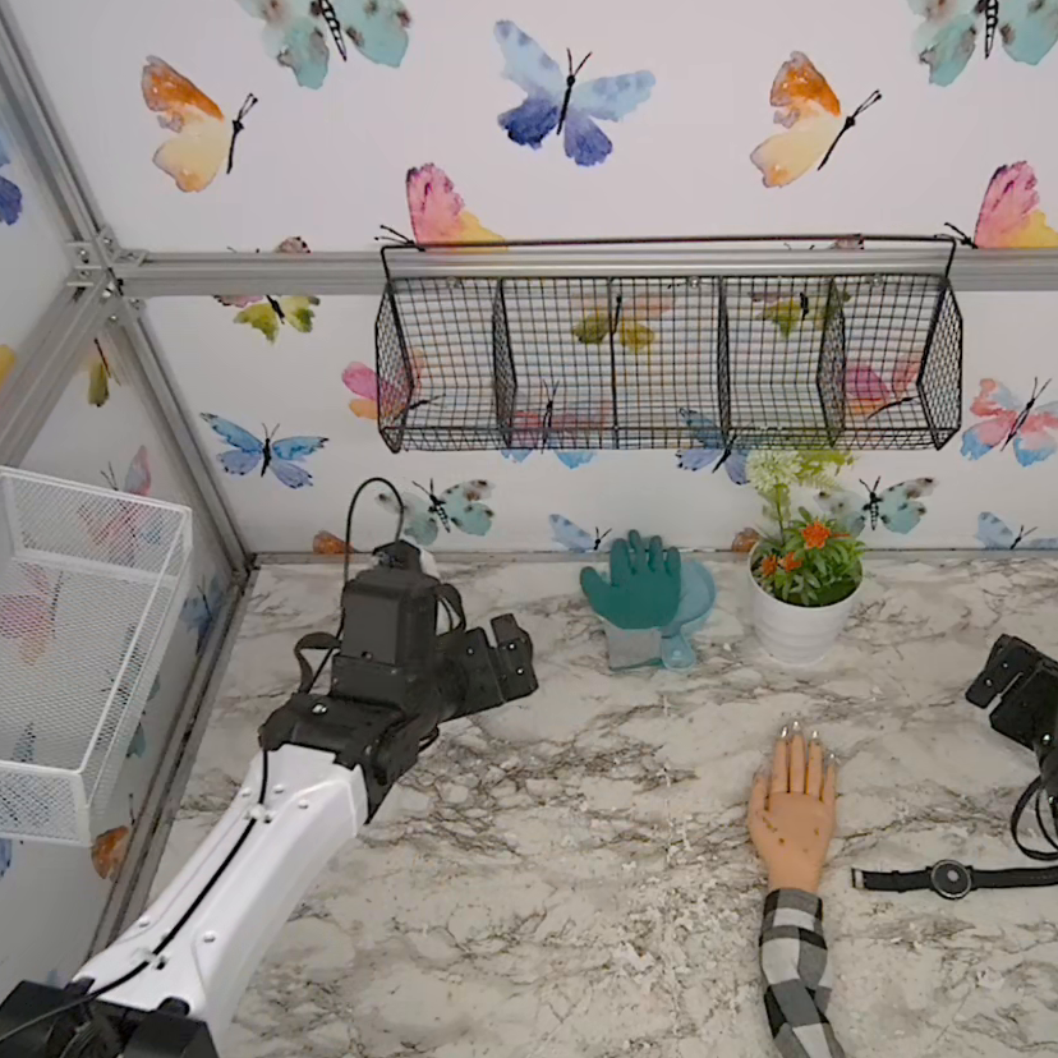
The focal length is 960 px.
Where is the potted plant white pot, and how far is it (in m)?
(805, 578), 1.026 m
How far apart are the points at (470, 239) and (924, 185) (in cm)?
44.1
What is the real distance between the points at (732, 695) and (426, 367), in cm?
48.7
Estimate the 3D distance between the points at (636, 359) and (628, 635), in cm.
31.3
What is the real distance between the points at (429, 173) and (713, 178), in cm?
26.8
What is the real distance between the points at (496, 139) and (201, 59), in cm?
25.4
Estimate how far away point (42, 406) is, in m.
0.84
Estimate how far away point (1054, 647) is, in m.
1.15
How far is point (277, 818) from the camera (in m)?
0.53
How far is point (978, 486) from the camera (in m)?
1.18
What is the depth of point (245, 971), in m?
0.48
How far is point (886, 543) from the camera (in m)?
1.27
